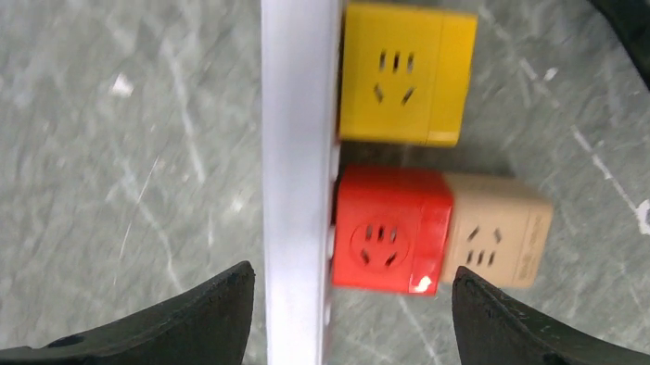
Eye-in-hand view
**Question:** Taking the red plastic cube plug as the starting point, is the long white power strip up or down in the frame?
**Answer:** up

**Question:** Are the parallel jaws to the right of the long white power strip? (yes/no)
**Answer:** Yes.

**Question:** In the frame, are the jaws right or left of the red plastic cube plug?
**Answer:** left

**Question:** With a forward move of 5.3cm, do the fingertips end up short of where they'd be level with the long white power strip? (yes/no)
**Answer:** Yes.

